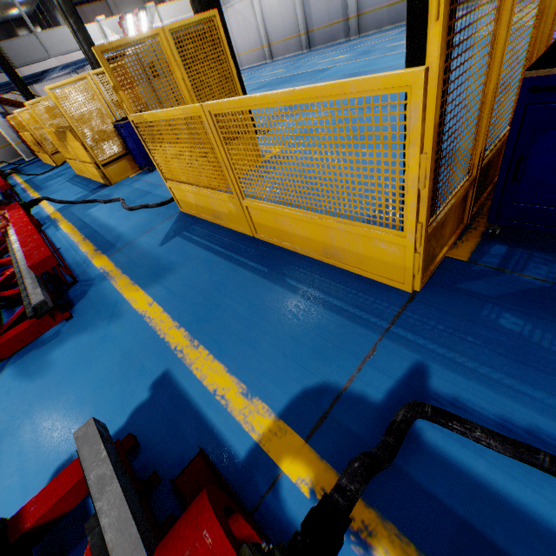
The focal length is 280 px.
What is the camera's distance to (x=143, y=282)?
344 cm

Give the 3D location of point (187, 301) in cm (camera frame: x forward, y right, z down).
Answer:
(293, -96, 25)

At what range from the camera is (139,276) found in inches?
141

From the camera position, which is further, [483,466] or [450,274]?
[450,274]

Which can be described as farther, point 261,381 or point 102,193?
point 102,193

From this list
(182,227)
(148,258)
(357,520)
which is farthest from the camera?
(182,227)

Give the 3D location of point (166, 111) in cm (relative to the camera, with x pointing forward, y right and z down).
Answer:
(305, -122, -182)

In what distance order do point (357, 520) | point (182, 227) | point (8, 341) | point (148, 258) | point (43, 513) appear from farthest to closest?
point (182, 227), point (148, 258), point (8, 341), point (43, 513), point (357, 520)

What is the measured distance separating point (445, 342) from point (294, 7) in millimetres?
25272

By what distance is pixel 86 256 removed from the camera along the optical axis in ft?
14.7

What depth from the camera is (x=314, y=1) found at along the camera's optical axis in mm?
17766

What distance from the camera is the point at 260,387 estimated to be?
78.7 inches

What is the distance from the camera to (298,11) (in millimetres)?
18609

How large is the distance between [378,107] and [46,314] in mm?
6908

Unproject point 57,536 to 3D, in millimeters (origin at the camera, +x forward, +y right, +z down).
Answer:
(1654, -1311, 1538)

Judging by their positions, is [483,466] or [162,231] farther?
[162,231]

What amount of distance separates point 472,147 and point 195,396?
285cm

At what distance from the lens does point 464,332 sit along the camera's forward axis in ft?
6.17

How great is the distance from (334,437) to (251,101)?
238 centimetres

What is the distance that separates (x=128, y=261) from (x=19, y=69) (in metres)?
21.5

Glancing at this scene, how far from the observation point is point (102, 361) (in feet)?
8.61

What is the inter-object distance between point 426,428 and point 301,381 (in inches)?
30.7

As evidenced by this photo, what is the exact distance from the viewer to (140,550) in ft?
3.86
